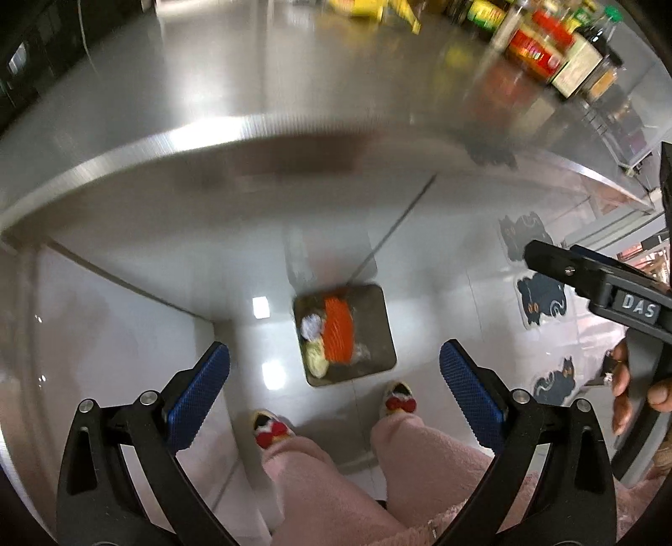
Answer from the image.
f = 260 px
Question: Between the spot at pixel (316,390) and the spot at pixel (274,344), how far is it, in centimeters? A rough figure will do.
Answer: 21 cm

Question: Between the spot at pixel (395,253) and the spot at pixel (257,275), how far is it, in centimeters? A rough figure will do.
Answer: 22 cm

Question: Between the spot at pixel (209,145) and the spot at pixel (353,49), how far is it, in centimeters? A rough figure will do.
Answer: 12 cm

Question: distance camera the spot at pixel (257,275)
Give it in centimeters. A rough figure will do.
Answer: 38 cm

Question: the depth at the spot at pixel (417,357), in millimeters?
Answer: 890 mm

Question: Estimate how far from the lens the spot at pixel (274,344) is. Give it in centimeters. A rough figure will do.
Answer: 81 cm

